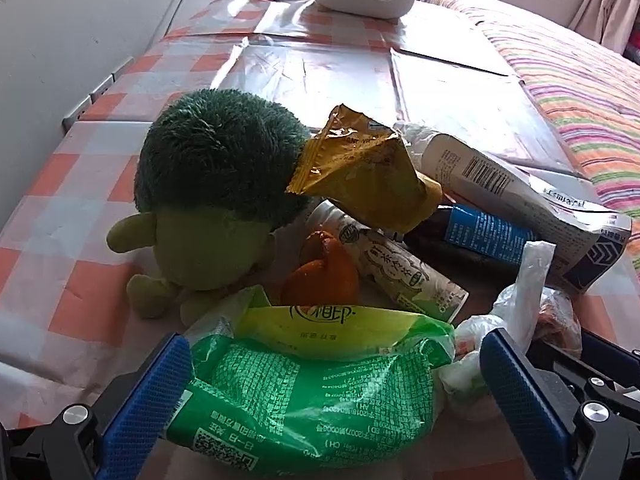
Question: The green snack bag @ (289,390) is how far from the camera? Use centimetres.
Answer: Estimated at 12.6 cm.

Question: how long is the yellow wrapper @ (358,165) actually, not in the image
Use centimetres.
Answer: 7.2 cm.

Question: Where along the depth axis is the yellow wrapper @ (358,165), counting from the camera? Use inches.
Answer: 6.6 in from the camera.

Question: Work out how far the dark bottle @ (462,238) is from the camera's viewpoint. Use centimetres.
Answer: Around 21.1 cm.

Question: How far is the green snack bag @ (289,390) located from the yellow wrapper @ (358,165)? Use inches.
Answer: Straight line: 4.0 in.

